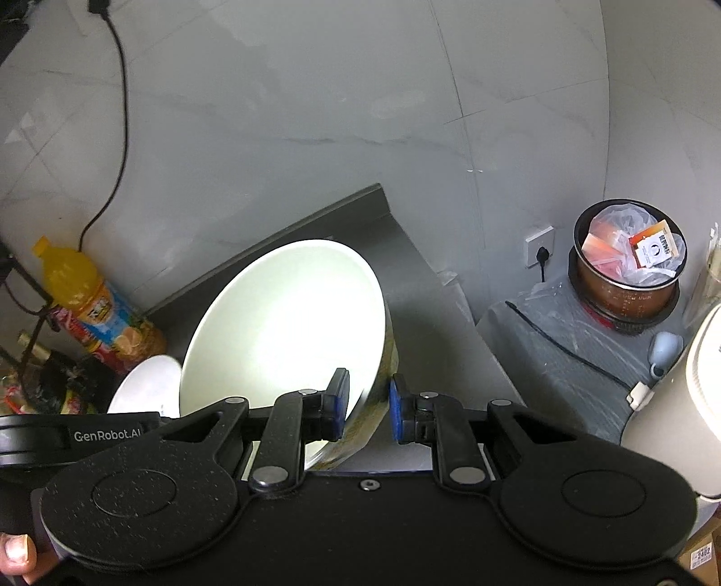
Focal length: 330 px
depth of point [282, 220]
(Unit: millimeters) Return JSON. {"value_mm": 481}
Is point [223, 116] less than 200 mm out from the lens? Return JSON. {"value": false}
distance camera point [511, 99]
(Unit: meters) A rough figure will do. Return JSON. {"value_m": 0.45}
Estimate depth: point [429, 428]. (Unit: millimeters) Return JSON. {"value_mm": 91}
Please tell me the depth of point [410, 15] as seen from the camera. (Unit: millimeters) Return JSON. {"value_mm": 327}
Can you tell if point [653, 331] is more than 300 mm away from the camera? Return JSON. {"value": true}
